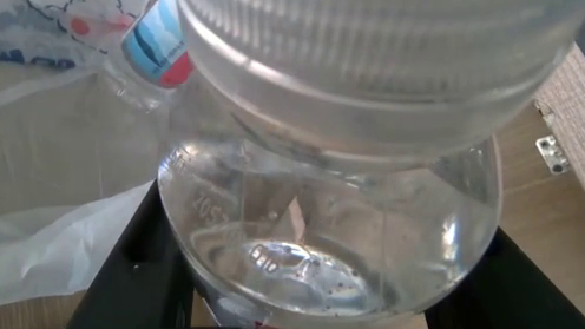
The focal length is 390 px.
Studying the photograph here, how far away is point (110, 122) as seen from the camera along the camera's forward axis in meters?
0.277

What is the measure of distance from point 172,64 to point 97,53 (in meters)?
0.080

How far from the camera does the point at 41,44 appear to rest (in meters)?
0.257

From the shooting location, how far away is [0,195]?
20.5 centimetres

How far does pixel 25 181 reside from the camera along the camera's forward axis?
218mm

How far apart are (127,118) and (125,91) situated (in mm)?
22

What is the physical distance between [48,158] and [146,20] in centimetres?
11.1

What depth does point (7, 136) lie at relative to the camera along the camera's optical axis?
0.723 ft

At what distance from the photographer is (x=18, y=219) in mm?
206

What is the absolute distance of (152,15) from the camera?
244mm

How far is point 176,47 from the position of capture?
24.9cm

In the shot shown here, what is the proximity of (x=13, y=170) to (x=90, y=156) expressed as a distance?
0.048m

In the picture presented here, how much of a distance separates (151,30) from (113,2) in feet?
0.288

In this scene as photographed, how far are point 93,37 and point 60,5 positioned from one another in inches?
1.22

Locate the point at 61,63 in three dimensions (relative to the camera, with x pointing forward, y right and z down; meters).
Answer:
(0.265, -0.168, -0.074)

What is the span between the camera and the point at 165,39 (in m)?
0.246

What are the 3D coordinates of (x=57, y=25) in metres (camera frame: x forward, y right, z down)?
(0.268, -0.174, -0.103)

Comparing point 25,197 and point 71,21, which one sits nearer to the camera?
point 25,197

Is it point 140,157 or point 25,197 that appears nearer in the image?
point 25,197

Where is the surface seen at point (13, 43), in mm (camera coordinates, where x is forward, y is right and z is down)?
(241, -187, -82)

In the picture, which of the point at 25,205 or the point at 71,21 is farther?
the point at 71,21
